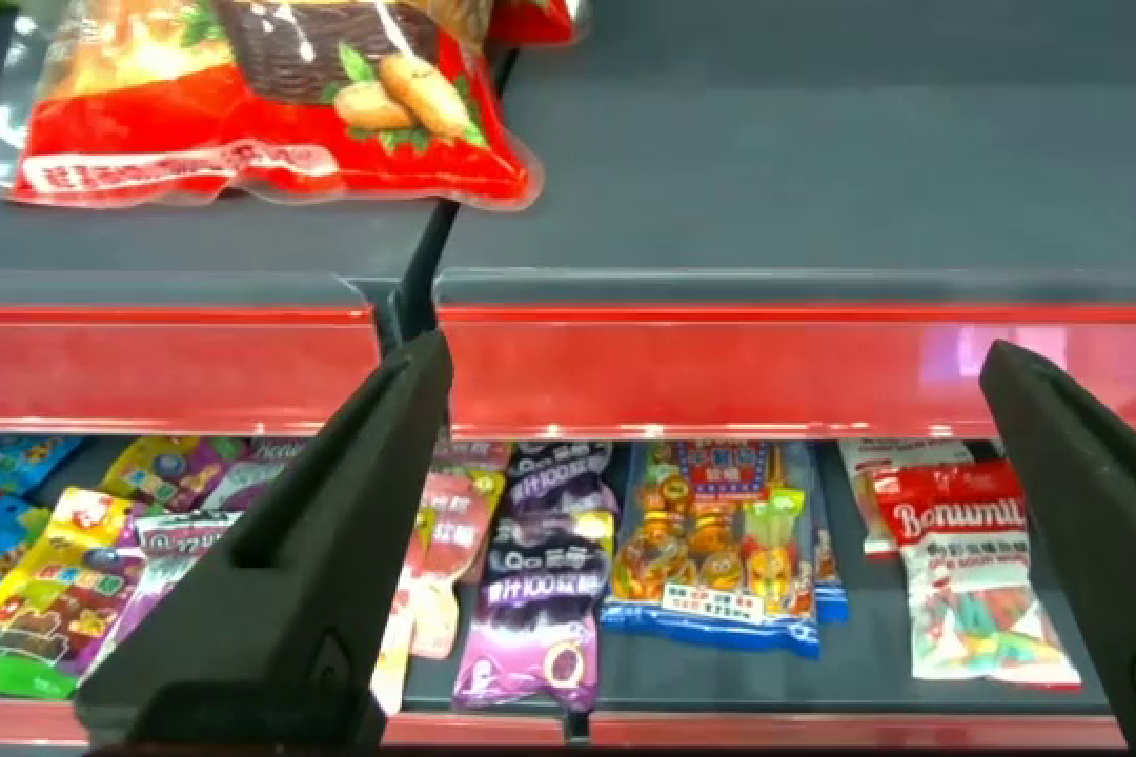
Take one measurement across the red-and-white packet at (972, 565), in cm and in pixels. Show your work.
Real size: about 14.3 cm
Edge pixels: (951, 465), (997, 678)
Size in the image = sqrt((997 - 951)^2 + (678 - 465)^2) = 218 px
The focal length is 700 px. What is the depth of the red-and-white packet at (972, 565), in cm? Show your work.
Distance = focal length * real size / size in the image = 700 * 14.3 / 218 = 45.9 cm
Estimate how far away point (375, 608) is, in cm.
9.0
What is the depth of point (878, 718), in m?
0.421
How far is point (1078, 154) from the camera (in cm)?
21.2
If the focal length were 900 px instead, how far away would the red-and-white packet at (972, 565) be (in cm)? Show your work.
Distance = focal length * real size / size in the image = 900 * 14.3 / 218 = 59.0 cm
